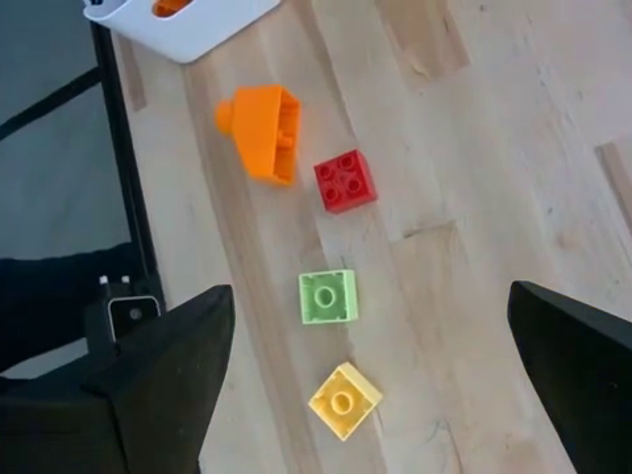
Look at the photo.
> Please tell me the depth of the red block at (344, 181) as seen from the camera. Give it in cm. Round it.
It's about 28cm away.
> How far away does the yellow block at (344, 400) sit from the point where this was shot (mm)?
Depth: 261mm.
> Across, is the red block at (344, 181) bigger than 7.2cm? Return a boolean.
False
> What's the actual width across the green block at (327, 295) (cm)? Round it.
My estimate is 4cm.
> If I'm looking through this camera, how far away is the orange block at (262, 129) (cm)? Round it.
Roughly 29cm from the viewpoint.
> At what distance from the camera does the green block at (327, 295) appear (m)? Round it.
0.27m or so.
